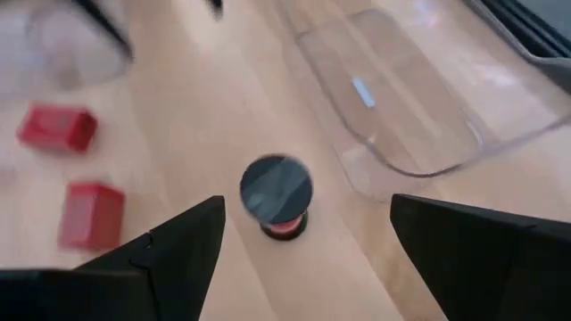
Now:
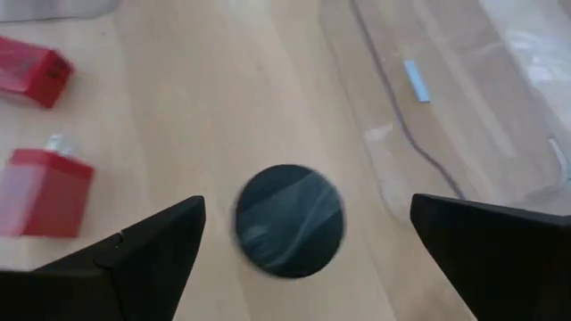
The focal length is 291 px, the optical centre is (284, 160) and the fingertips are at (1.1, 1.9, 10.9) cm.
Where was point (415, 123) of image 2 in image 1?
[366, 124]
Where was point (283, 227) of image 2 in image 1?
[272, 194]
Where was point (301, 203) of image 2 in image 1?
[281, 177]
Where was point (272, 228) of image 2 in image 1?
[265, 195]
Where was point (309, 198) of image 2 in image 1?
[286, 173]
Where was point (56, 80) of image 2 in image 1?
[86, 132]
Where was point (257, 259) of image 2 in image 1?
[259, 216]
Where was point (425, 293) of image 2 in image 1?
[393, 247]
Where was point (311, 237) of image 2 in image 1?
[291, 196]
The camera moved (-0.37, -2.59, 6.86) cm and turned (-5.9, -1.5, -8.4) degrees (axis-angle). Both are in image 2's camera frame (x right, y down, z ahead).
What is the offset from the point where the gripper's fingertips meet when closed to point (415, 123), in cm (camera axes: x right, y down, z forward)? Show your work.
Match in image 1: (366, 124)
Lens distortion: small
Without the rotation = (366, 124) rotated by (5.9, 1.5, 8.4) degrees = (382, 106)
Shift in x = 382 - 415 = -33 px
Pixels from centre = 382 - 284 = 98 px
Depth = (focal length * move right - pixels from centre * move ahead) / shift = (291 * (-0.37) - 98 * 6.86) / (-33) = (-107.67 - 672.28) / (-33) = -779.95 / (-33) = 23.6 cm
Right of the camera = (x - centre x) * depth / focal length = (415 - 284) * 23.6 / 291 = 10.6 cm
Down from the camera = (y - centre y) * depth / focal length = (123 - 160) * 23.6 / 291 = -3.0 cm
From the fingertips = (right, down, depth) - fingertips = (10.6, -3.0, 23.6) - (1.1, 1.9, 10.9) = (9.5, -4.9, 12.7) cm
Would closing now pinch that exact spot? no
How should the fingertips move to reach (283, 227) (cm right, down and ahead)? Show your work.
Match in image 1: (272, 194)
Lens distortion: small
Without the rotation = (272, 194) rotated by (5.9, 1.5, 8.4) degrees = (277, 162)
Shift in y = 162 - 227 = -65 px
Pixels from centre = 162 - 160 = 2 px
Depth = (focal length * move down - pixels from centre * move ahead) / shift = (291 * (-2.59) - 2 * 6.86) / (-65) = (-753.69 - 13.72) / (-65) = -767.41 / (-65) = 11.8 cm
Right of the camera = (x - centre x) * depth / focal length = (283 - 284) * 11.8 / 291 = 0.0 cm
Down from the camera = (y - centre y) * depth / focal length = (227 - 160) * 11.8 / 291 = 2.7 cm
From the fingertips = (right, down, depth) - fingertips = (0.0, 2.7, 11.8) - (1.1, 1.9, 10.9) = (-1.1, 0.8, 0.9) cm
Would closing now pinch that exact spot? maybe
